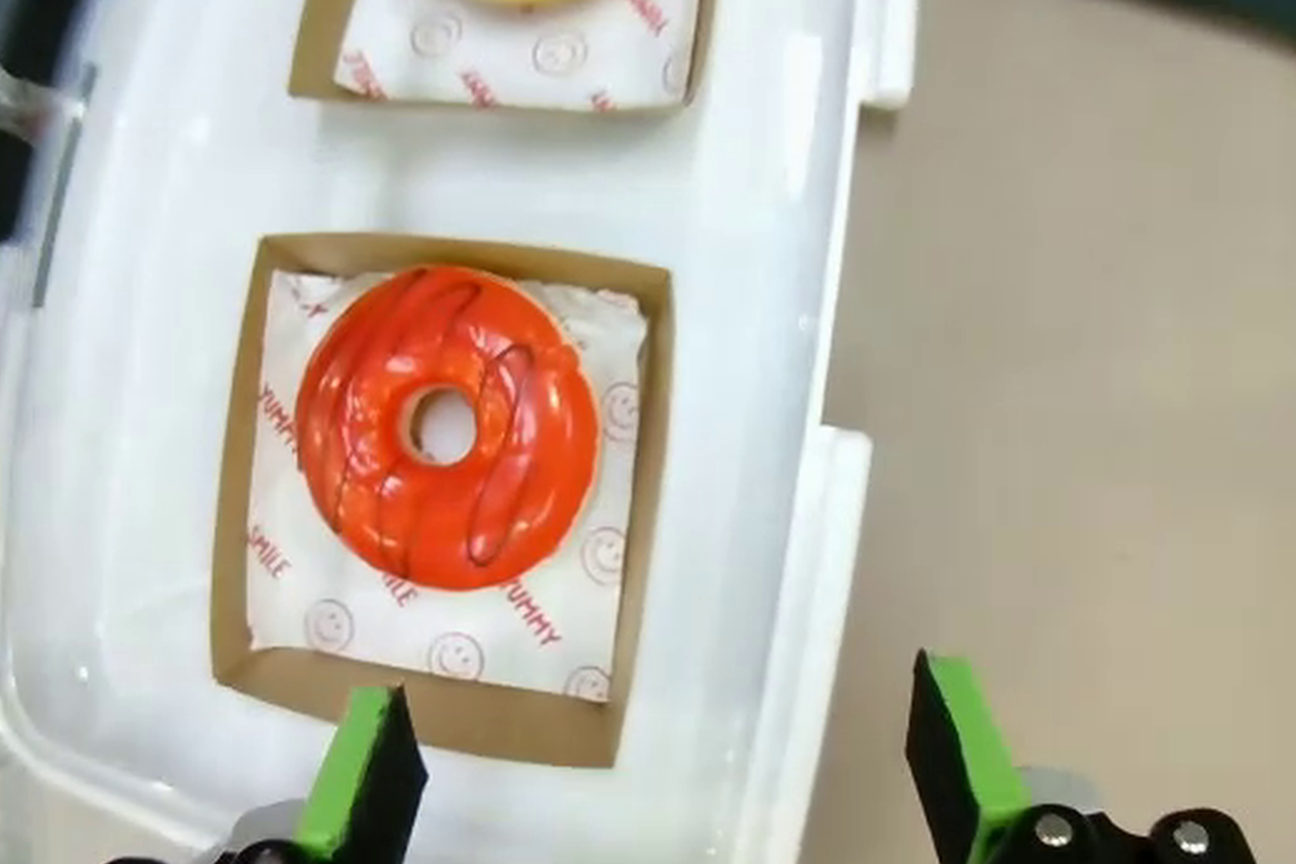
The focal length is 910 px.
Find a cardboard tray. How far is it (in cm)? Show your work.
Pixel: (488, 720)
Opposite edges: (223, 462), (654, 520)
Size in pixels = √((654 − 223)² + (520 − 462)²) = 435 px
Real size ≈ 13.5 cm
Distance = focal length × real size / size in pixels = 910 × 13.5 / 435 = 28.2 cm
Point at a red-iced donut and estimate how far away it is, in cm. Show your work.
Pixel: (460, 525)
Opposite edges: (379, 567), (519, 287)
Size in pixels = √((519 − 379)² + (567 − 287)²) = 313 px
Real size ≈ 8.9 cm
Distance = focal length × real size / size in pixels = 910 × 8.9 / 313 = 25.9 cm
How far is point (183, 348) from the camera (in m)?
0.30
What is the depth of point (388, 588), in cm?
28.4
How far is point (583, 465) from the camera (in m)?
0.25
